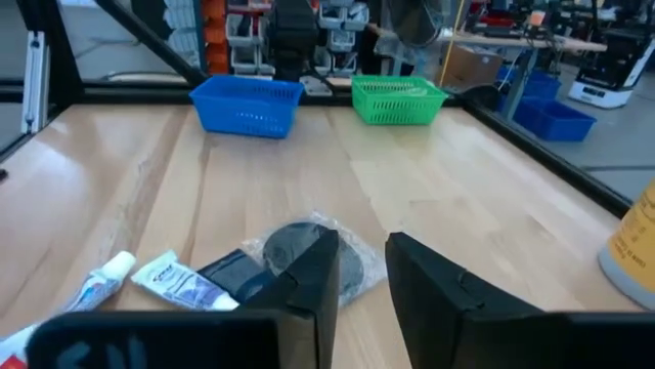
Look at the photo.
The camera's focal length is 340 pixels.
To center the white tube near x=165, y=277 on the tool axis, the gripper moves 5.3 inches left and 3.8 inches down.
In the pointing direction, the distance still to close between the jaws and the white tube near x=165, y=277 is 4.6 inches.
